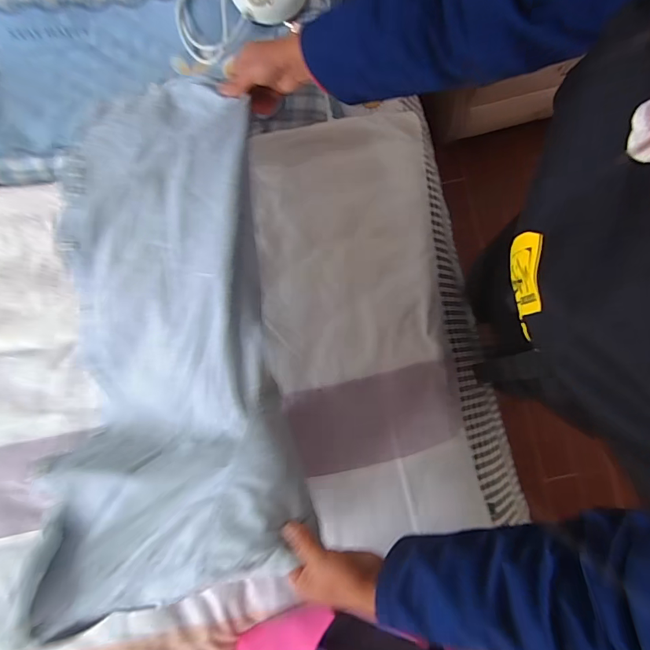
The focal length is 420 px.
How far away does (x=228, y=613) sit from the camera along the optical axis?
2.047 feet

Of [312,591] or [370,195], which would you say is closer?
[312,591]

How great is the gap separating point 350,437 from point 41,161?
0.628 meters

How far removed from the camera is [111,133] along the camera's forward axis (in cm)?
55.9

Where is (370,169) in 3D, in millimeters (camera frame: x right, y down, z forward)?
(75, -253, 659)

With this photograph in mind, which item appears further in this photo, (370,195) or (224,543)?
(370,195)

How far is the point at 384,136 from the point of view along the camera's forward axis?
66.3cm

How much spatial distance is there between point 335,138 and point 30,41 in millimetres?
511

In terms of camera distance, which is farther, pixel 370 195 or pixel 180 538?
pixel 370 195

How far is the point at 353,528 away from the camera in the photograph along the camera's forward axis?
624 mm

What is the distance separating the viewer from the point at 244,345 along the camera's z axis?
0.476 meters

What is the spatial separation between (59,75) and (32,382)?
0.482 metres

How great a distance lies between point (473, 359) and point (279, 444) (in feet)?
1.385

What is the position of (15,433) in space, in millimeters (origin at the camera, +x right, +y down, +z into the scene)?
(-453, 157, 658)

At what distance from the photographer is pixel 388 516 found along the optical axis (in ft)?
2.104

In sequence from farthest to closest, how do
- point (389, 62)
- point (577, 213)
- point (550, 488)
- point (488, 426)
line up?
point (550, 488), point (488, 426), point (389, 62), point (577, 213)

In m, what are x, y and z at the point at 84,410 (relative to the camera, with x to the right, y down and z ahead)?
(-0.356, 0.125, 0.657)

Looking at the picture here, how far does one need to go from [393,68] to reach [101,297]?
42.8 centimetres

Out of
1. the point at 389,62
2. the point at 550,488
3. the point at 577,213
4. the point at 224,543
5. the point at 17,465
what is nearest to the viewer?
the point at 577,213

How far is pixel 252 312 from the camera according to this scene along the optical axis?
0.496 m

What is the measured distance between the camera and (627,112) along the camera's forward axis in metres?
0.185

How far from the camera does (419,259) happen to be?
0.662m

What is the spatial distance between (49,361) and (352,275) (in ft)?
1.572
